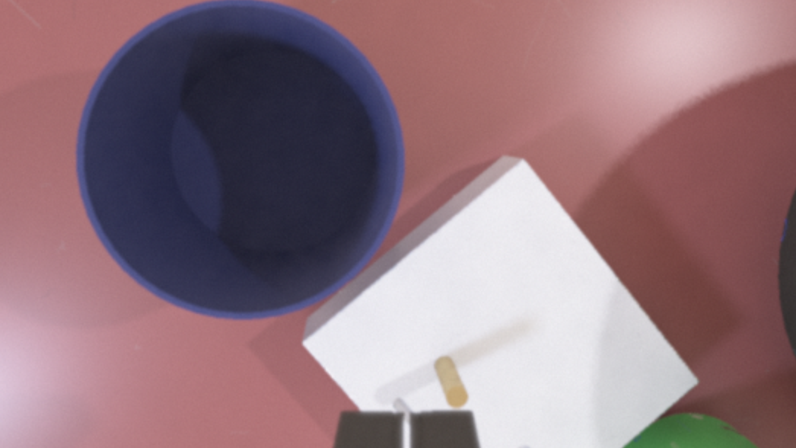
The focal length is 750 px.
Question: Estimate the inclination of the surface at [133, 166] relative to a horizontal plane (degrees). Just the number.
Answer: 88

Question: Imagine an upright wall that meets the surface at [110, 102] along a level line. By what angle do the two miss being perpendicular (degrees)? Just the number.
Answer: 88

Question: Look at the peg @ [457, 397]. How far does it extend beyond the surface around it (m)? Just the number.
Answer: 0.03

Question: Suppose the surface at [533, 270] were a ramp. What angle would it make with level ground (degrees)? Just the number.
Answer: 0

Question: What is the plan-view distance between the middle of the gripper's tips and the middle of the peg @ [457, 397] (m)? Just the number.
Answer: 0.03

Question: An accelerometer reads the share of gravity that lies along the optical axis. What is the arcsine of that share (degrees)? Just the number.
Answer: 82

